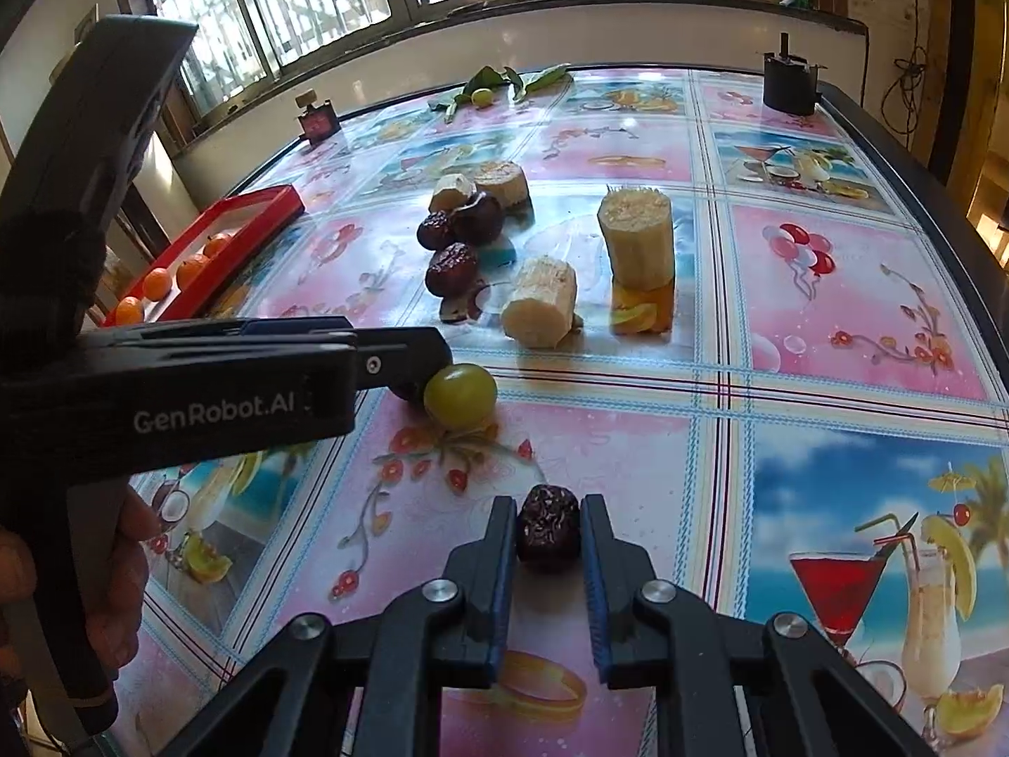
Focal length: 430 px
[request] How wide does the green grape near 462,393 measure in inches? Number only.
[reply] 0.9
[request] Could you estimate how far the green grape near 462,393 is from the camera in inches? Number only.
[reply] 5.4
